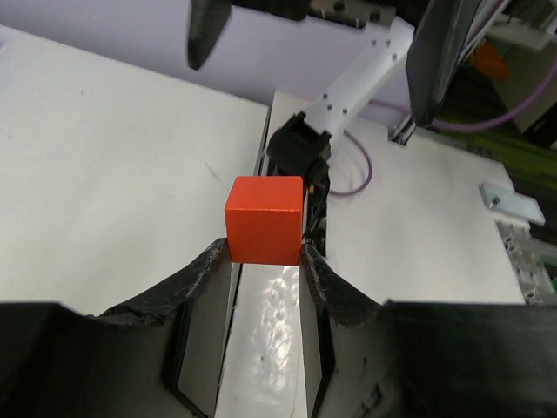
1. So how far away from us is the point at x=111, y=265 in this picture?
17.2 inches
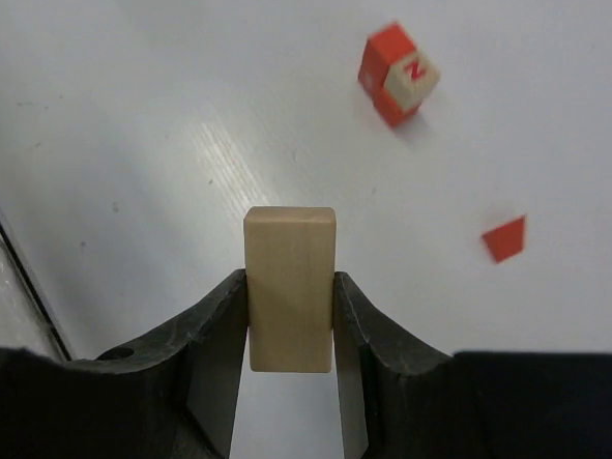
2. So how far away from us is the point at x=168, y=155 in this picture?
14.0 inches
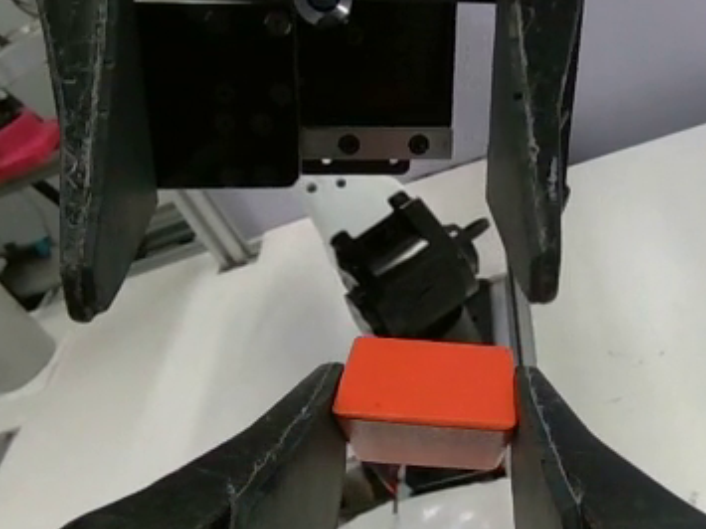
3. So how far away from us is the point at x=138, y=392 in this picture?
30.3 inches
